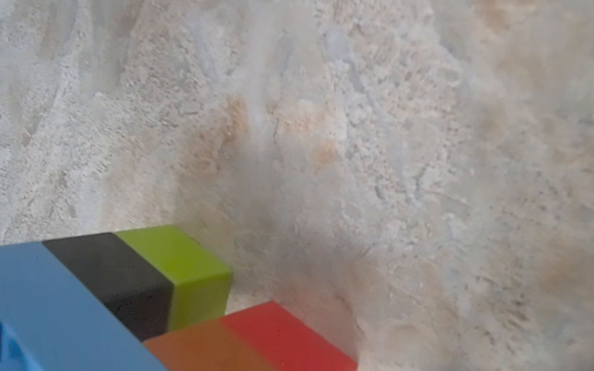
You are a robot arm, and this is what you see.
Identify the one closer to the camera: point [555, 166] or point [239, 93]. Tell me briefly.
Point [555, 166].
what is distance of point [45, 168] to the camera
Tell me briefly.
Depth: 23.6 centimetres.
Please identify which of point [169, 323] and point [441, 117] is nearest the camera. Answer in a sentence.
Point [441, 117] is closer.
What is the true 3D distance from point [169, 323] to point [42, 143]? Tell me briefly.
approx 12.9 centimetres
